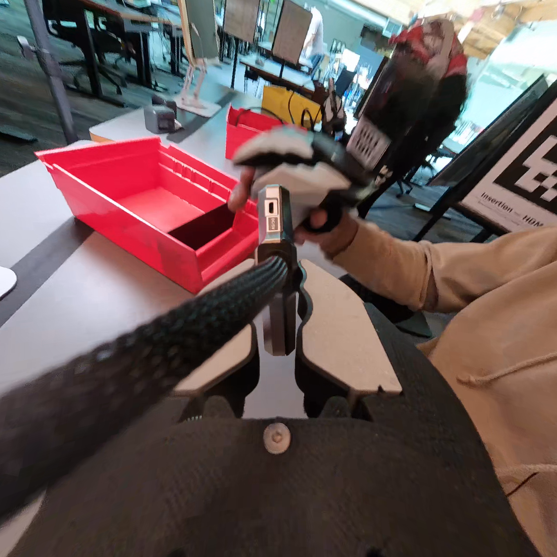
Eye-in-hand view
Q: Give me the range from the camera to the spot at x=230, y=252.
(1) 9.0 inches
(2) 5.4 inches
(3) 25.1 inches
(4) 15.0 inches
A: (4) 15.0 inches
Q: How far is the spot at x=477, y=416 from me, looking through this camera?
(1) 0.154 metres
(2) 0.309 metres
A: (2) 0.309 metres
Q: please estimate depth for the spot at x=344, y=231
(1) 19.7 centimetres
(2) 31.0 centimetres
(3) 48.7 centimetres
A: (2) 31.0 centimetres
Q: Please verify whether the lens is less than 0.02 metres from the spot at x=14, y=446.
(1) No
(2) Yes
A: (1) No
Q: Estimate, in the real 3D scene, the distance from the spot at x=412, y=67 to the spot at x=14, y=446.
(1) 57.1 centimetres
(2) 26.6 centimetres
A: (2) 26.6 centimetres
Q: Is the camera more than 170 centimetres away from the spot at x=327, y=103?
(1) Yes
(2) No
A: (2) No
